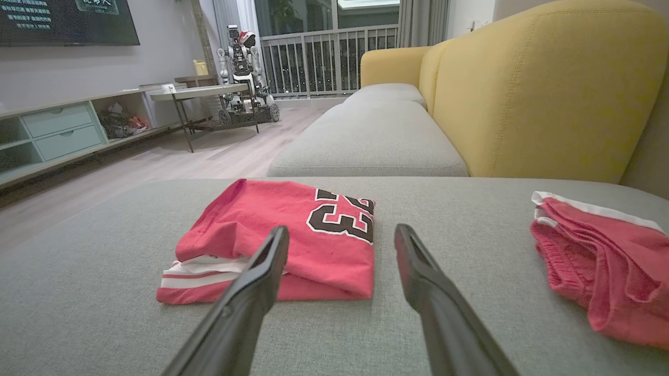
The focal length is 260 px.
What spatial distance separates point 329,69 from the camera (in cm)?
379.0

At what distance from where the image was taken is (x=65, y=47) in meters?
1.96

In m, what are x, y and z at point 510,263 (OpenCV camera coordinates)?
(0.184, 0.080, 0.272)

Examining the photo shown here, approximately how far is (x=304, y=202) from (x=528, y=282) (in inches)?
9.69

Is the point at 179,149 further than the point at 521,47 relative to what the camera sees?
Yes

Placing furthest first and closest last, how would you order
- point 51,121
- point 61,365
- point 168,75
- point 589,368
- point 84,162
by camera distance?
1. point 168,75
2. point 84,162
3. point 51,121
4. point 61,365
5. point 589,368

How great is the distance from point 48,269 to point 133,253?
0.12 metres

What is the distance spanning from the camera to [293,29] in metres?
3.70

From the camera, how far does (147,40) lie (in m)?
2.59

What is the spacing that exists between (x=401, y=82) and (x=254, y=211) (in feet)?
8.56

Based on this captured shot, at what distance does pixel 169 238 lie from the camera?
363 millimetres

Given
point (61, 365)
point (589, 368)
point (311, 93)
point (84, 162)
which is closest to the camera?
point (589, 368)

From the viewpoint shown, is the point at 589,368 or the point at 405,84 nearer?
the point at 589,368

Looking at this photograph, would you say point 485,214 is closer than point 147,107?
Yes

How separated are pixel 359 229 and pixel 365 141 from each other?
542mm

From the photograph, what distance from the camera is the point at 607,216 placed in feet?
0.89

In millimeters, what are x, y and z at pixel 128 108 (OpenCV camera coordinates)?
(-1846, -714, 2333)

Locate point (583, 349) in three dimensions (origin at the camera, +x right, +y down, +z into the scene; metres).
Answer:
(0.193, 0.125, 0.192)

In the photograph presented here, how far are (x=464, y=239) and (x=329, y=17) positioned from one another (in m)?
4.03

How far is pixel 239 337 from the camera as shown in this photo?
6.7 cm

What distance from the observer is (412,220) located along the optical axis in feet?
1.16

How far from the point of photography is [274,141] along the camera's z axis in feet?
7.55

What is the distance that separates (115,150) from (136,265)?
2.84 m
